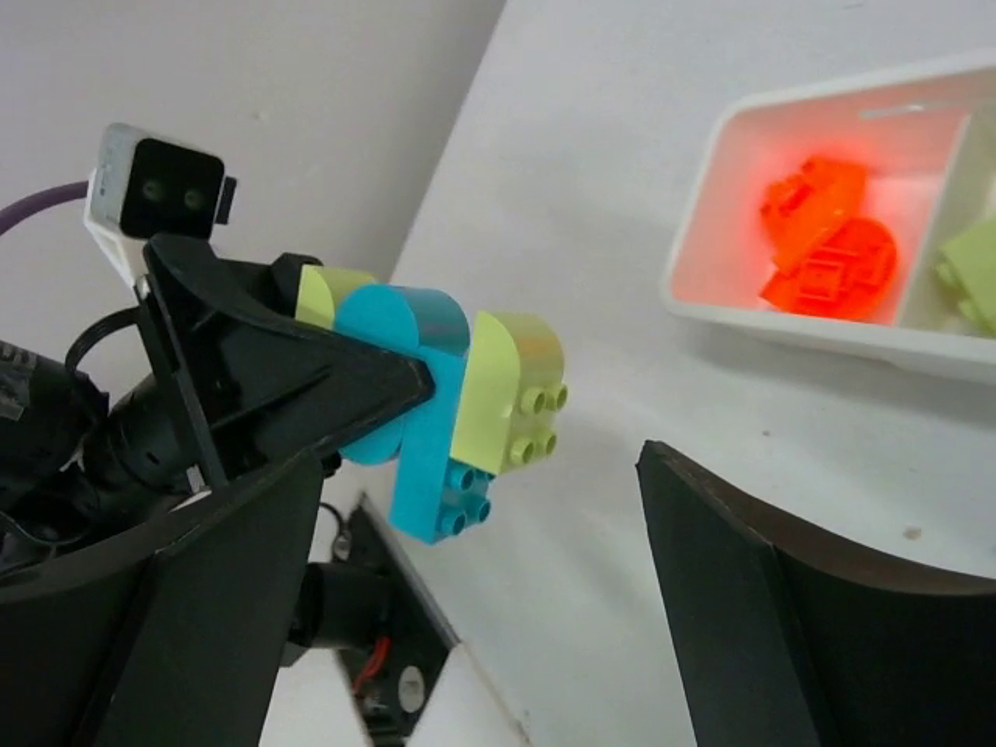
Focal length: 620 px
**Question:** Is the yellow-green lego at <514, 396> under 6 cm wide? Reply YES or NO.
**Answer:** YES

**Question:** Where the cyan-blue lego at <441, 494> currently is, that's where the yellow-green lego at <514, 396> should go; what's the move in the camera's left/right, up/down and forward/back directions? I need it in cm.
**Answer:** left 2.3, down 3.2, forward 1.5

